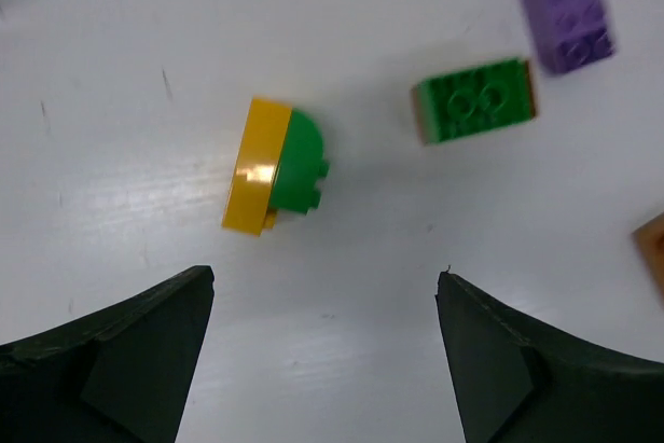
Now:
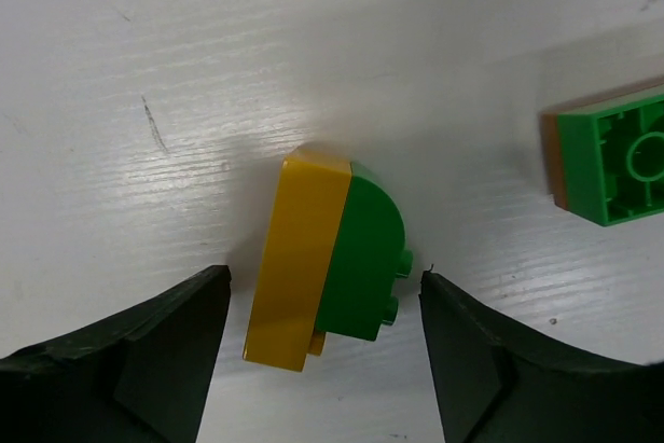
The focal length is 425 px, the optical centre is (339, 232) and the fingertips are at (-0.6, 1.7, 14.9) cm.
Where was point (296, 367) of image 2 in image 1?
[256, 232]
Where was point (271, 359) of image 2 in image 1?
[238, 227]
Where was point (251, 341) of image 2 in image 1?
[226, 214]
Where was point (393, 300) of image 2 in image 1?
[317, 191]
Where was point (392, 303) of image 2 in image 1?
[316, 192]
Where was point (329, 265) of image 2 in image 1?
[277, 165]
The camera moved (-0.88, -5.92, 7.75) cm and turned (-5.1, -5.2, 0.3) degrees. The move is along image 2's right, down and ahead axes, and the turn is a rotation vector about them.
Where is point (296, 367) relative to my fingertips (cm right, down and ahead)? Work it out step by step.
In image 1: (256, 232)
Lens distortion: small
Without the rotation = (256, 232) rotated by (5.1, 5.2, -0.3) degrees = (295, 195)
Disparity in y = 195 − 367 = -172 px
Pixels from centre = 195 − 232 = -37 px
Depth = (focal length × move down − pixels from centre × move ahead) ÷ disparity = (425 × (-5.92) − (-37) × 7.75) ÷ (-172) = (-2516 − (-286.75)) ÷ (-172) = -2229.25 ÷ (-172) = 13.0 cm
Right of the camera = (x − centre x) × depth ÷ focal length = (296 − 339) × 13.0 ÷ 425 = -1.3 cm
Down from the camera = (y − centre y) × depth ÷ focal length = (367 − 232) × 13.0 ÷ 425 = 4.1 cm
Offset = (right, down, depth) − fingertips = (-1.3, 4.1, 13.0) − (-0.6, 1.7, 14.9) = (-0.7, 2.4, -1.9) cm
Would closing now pinch that exact spot? maybe
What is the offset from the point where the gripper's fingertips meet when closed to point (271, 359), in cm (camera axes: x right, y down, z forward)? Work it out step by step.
In image 1: (238, 227)
Lens distortion: small
Without the rotation = (238, 227) rotated by (5.1, 5.2, -0.3) degrees = (278, 190)
Disparity in y = 190 − 359 = -169 px
Pixels from centre = 190 − 232 = -42 px
Depth = (focal length × move down − pixels from centre × move ahead) ÷ disparity = (425 × (-5.92) − (-42) × 7.75) ÷ (-169) = (-2516 − (-325.5)) ÷ (-169) = -2190.5 ÷ (-169) = 13.0 cm
Right of the camera = (x − centre x) × depth ÷ focal length = (271 − 339) × 13.0 ÷ 425 = -2.1 cm
Down from the camera = (y − centre y) × depth ÷ focal length = (359 − 232) × 13.0 ÷ 425 = 3.9 cm
Offset = (right, down, depth) − fingertips = (-2.1, 3.9, 13.0) − (-0.6, 1.7, 14.9) = (-1.5, 2.2, -1.9) cm
Would closing now pinch that exact spot? maybe
